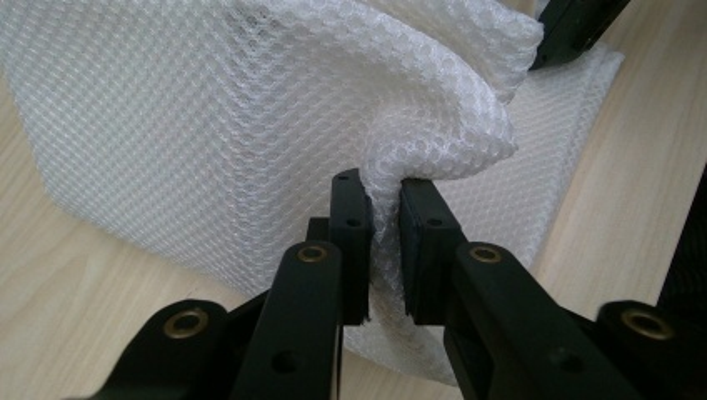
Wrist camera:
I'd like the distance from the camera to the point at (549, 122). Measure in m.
about 0.170 metres
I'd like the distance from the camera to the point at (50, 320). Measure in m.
about 0.169 metres
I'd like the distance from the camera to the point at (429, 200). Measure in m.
about 0.089 metres
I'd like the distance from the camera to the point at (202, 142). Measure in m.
about 0.113 metres
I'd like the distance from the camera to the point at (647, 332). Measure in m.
about 0.058 metres
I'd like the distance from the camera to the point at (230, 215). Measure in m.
about 0.124 metres
